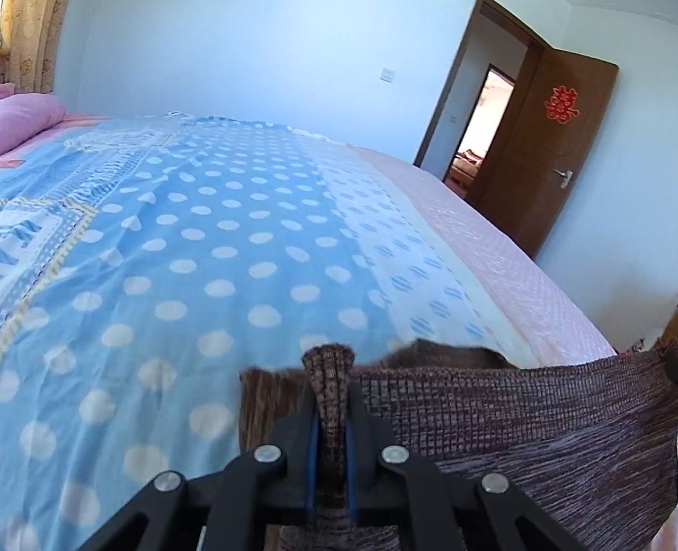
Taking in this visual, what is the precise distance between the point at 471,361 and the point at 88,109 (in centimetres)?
242.2

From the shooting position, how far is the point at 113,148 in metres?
0.566

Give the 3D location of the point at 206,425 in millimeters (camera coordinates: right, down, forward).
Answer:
(-90, 99, 188)

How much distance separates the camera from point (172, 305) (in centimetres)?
27.0

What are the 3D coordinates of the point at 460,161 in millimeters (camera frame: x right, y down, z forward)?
(1720, -1655, 4196)

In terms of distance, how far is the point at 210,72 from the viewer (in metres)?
1.615

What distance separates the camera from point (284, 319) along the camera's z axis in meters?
0.297

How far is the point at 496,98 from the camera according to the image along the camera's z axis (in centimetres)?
360.9

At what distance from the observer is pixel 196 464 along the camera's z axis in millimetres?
163

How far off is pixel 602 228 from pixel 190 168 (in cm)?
233.8

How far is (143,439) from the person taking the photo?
16.2cm

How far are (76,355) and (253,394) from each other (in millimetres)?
152

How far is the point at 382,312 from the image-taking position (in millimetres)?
348

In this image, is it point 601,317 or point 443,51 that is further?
point 443,51

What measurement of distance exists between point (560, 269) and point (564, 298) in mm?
1710

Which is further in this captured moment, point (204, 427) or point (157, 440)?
point (204, 427)

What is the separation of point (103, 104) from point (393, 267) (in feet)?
7.222

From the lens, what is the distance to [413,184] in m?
0.964

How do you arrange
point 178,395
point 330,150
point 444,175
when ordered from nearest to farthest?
1. point 178,395
2. point 330,150
3. point 444,175

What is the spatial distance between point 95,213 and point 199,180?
0.683 feet

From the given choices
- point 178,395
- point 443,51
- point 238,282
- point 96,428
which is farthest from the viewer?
point 443,51

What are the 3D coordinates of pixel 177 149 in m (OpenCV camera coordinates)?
(-0.360, -0.295, 0.631)

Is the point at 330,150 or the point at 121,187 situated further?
the point at 330,150
